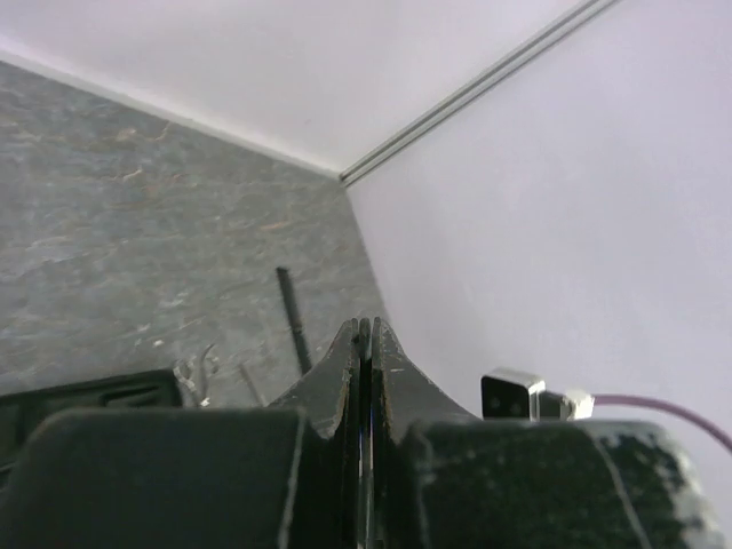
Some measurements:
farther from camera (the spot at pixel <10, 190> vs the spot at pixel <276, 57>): the spot at pixel <276, 57>
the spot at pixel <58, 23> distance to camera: 52 cm
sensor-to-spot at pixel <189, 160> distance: 68 cm
